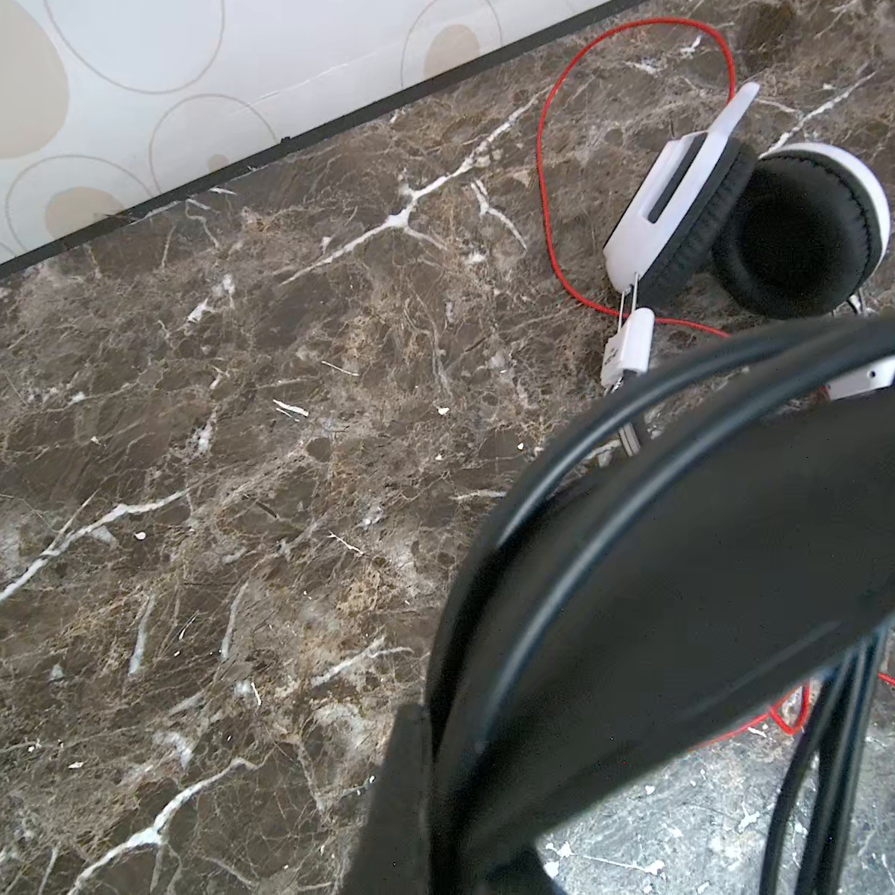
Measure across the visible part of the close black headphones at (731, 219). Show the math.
Actual span ≈ 13.7 cm
Edges: (654, 163), (842, 301)
Apparent span = √((842 − 654)² + (301 − 163)²) = 233 px
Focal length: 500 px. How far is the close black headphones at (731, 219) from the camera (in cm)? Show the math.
Depth = focal length × actual span ÷ apparent span = 500 × 13.7 ÷ 233 = 29.4 cm
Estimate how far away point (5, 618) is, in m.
0.302
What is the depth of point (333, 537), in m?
0.316
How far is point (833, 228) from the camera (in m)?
0.275
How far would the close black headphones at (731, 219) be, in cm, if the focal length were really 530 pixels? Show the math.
Depth = focal length × actual span ÷ apparent span = 530 × 13.7 ÷ 233 = 31.2 cm
